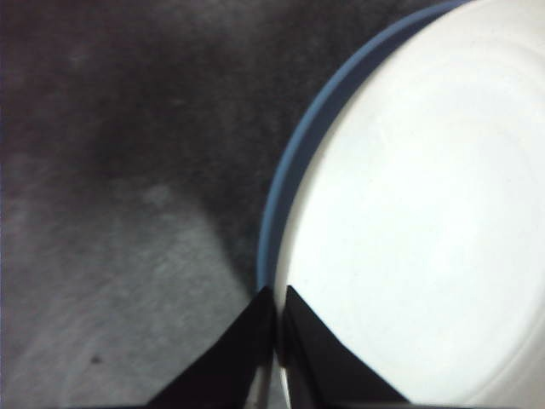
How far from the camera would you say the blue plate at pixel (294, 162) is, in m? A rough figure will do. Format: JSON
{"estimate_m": 0.17}
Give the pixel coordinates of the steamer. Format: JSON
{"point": null}
